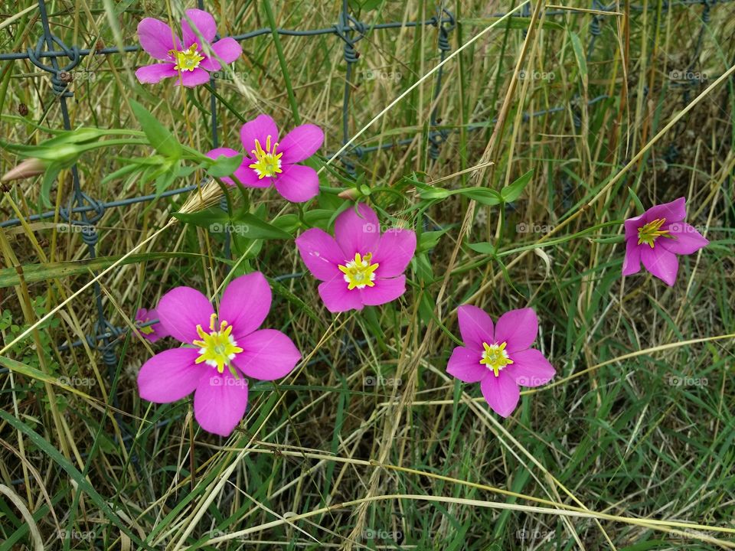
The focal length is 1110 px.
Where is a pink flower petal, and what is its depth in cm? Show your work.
Pixel: (246, 304)
Opposite edges: (233, 338), (257, 272)
Size in the image = √((257 − 233)² + (338 − 272)²) = 70 px
True size ≈ 2.0 cm
Depth = focal length × true size / size in the image = 1110 × 2.0 / 70 = 31.7 cm
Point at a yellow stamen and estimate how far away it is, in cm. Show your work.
Pixel: (217, 345)
Opposite edges: (212, 314), (220, 373)
Size in the image = √((220 − 212)² + (373 − 314)²) = 60 px
True size ≈ 1.7 cm
Depth = focal length × true size / size in the image = 1110 × 1.7 / 60 = 31.4 cm
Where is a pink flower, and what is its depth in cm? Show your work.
Pixel: (217, 351)
Opposite edges: (168, 402), (269, 287)
Size in the image = √((269 − 168)² + (402 − 287)²) = 153 px
True size ≈ 4.3 cm
Depth = focal length × true size / size in the image = 1110 × 4.3 / 153 = 31.2 cm
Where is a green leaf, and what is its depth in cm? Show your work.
Pixel: (257, 227)
Opposite edges: (233, 219), (291, 238)
Size in the image = √((291 − 233)² + (238 − 219)²) = 61 px
True size ≈ 1.8 cm
Depth = focal length × true size / size in the image = 1110 × 1.8 / 61 = 32.8 cm
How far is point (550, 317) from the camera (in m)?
0.445
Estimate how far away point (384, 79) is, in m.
0.432
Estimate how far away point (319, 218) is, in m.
0.347
